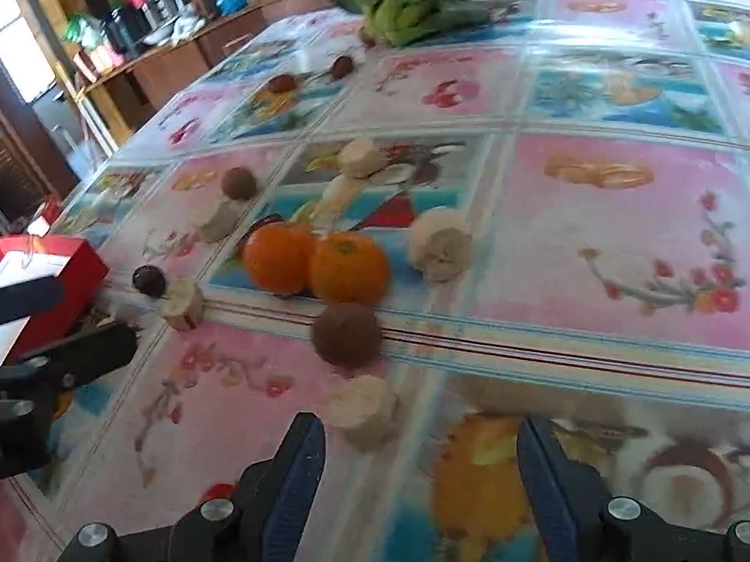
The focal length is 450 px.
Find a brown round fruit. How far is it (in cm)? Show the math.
Position in the image: (347, 330)
Endpoints: (311, 336), (381, 336)
Span in the image = 381 − 311 = 70 px
Real span ≈ 2.6 cm
Depth = focal length × real span / span in the image = 450 × 2.6 / 70 = 16.7 cm
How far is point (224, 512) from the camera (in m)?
0.073
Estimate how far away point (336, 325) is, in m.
0.158
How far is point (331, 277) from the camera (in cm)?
17.0
